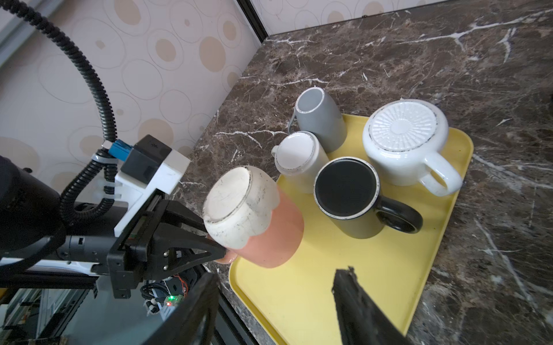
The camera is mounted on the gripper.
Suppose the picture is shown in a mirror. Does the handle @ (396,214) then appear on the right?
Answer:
no
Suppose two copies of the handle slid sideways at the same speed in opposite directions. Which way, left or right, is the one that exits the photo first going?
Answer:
right
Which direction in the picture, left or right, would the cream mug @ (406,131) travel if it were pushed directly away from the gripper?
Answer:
right
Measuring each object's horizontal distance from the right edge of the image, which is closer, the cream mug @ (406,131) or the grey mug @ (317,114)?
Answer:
the cream mug
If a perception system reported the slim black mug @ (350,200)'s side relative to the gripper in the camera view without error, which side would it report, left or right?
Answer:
right
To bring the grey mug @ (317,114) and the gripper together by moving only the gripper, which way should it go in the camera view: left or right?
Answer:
right
